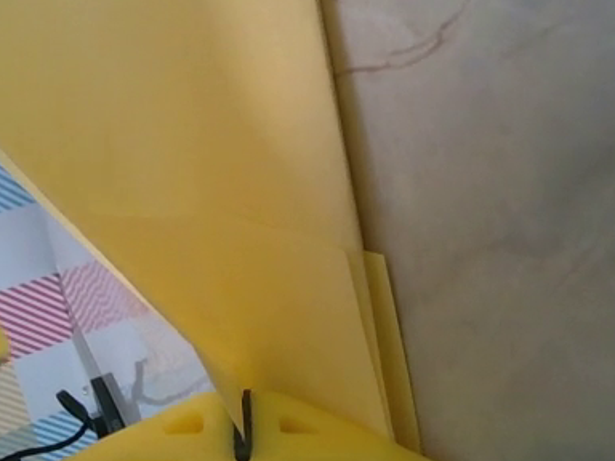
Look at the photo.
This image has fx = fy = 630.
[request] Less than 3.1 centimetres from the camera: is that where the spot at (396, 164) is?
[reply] No.
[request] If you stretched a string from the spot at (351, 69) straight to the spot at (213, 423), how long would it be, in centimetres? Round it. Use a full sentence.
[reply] The distance from the spot at (351, 69) to the spot at (213, 423) is 5 centimetres.
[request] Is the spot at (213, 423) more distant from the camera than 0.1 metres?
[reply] No.
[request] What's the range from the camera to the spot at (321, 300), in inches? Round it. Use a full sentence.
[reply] The camera sees the spot at (321, 300) at a depth of 3 inches.
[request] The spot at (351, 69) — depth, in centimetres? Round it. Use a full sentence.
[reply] The spot at (351, 69) has a depth from the camera of 7 centimetres.
